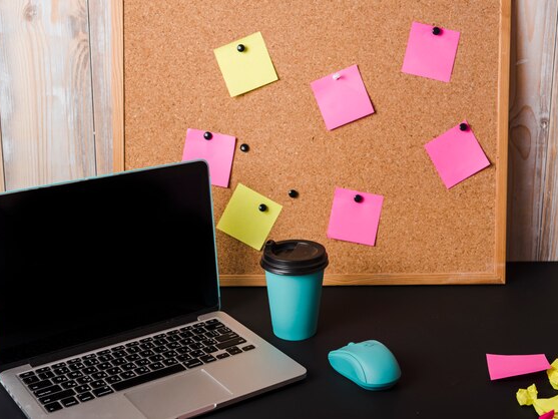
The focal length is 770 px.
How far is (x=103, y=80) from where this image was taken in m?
1.19

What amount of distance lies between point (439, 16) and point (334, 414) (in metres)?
0.60

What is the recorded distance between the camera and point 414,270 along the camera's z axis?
1167 mm

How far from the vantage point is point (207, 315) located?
106 cm

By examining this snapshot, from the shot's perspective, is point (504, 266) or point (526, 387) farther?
point (504, 266)

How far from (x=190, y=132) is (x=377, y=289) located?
0.36 meters

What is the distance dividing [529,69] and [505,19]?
99mm

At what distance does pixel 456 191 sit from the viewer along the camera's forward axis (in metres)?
1.15

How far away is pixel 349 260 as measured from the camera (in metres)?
1.17

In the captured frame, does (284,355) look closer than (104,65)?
Yes

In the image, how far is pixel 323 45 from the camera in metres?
1.12

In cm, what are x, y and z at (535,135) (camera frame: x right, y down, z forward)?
(40, -11, 120)

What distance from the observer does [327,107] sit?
113cm

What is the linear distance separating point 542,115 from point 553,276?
0.82 ft

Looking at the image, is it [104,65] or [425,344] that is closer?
[425,344]

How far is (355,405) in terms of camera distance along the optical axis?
855mm

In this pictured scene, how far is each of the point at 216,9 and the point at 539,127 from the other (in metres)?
0.53

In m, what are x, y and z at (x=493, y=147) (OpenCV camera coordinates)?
(0.32, -0.09, 1.14)

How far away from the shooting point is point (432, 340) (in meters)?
1.00

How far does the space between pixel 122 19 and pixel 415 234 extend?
0.54 m

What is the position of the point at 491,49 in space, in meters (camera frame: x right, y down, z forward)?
(0.31, -0.23, 1.12)
